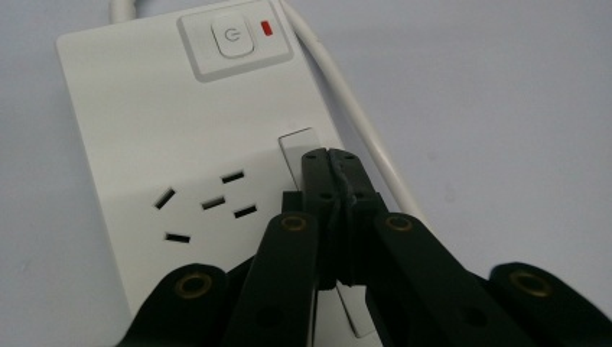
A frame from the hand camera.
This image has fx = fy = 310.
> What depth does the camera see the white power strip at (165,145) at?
Close to 10.8 centimeters.
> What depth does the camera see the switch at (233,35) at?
Close to 12.0 centimeters.
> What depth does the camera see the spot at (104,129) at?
Close to 10.6 centimeters.
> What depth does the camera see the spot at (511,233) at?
Close to 14.4 centimeters.
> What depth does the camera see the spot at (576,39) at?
Close to 18.2 centimeters.
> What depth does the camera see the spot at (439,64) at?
Close to 16.3 centimeters.
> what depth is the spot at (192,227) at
10.3 centimeters or so.
